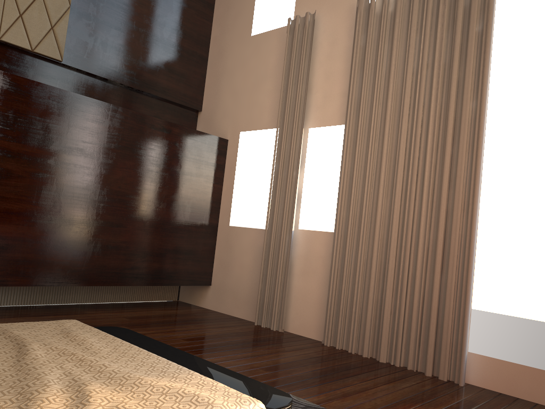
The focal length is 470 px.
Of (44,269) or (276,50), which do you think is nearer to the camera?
(44,269)

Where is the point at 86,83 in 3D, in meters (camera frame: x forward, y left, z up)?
(5.13, 2.02, 1.31)

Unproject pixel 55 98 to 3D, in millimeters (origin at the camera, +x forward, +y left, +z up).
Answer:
(4246, 1951, 955)

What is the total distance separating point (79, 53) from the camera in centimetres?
499

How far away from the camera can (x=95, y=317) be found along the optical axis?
447 centimetres

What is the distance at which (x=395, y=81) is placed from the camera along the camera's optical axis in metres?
4.22

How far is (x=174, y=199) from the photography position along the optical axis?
5232 millimetres

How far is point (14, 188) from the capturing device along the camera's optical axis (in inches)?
158

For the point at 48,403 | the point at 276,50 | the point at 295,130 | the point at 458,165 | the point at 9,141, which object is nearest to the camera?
the point at 48,403

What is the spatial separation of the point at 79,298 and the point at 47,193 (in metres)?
1.40

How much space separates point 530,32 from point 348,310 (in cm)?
296

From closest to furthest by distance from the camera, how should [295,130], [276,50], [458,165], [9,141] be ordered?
[458,165]
[9,141]
[295,130]
[276,50]

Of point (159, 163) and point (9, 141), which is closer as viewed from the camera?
point (9, 141)

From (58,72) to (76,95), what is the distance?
745mm

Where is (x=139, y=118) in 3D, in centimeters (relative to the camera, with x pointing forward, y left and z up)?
(487, 138, 89)

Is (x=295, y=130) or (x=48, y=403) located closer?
(x=48, y=403)

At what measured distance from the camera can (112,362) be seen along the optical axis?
1865 mm

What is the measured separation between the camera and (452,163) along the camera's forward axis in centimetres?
382

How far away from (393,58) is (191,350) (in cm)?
304

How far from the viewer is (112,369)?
5.71ft

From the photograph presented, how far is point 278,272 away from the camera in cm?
485

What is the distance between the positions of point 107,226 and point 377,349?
9.16ft

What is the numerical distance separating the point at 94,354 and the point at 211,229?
3.71 m
